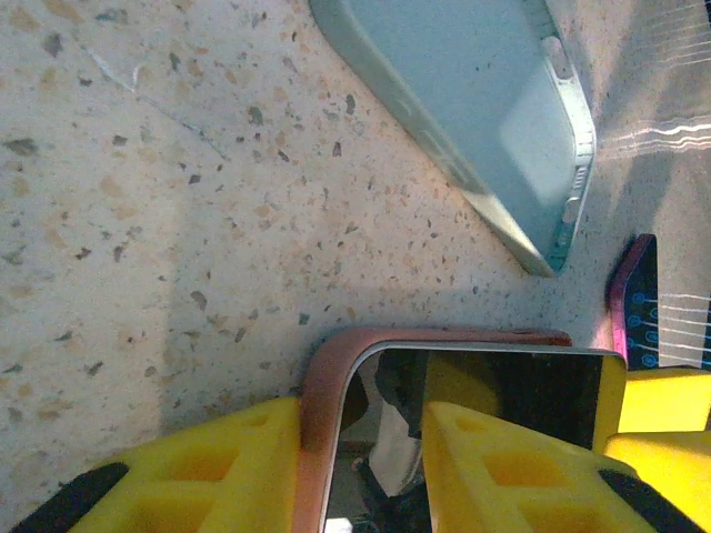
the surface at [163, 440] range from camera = 7.1 cm
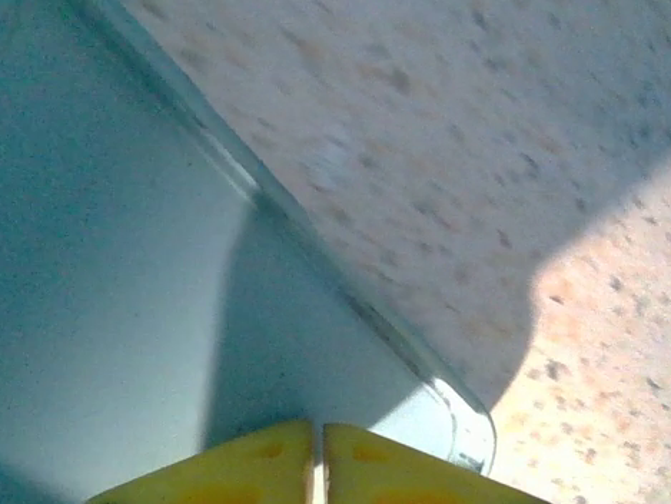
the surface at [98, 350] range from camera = 7.6 cm
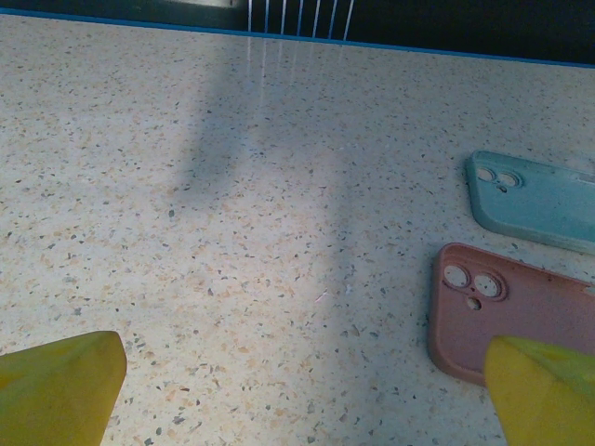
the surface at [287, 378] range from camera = 15.8 cm
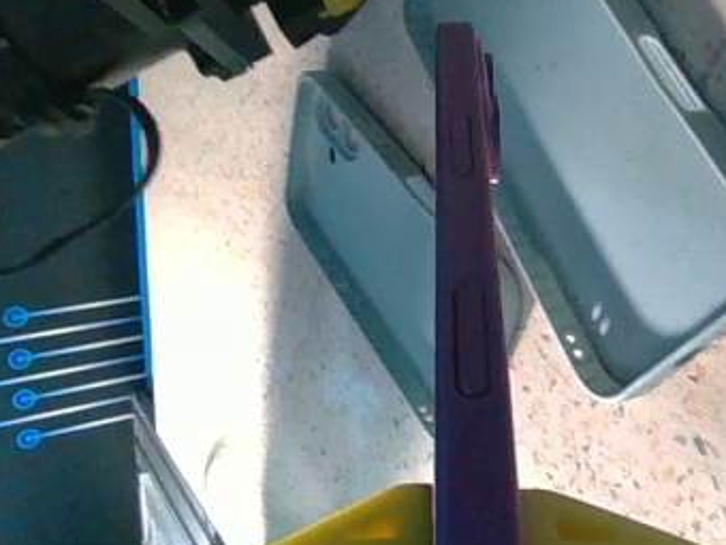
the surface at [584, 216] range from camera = 22.0 cm
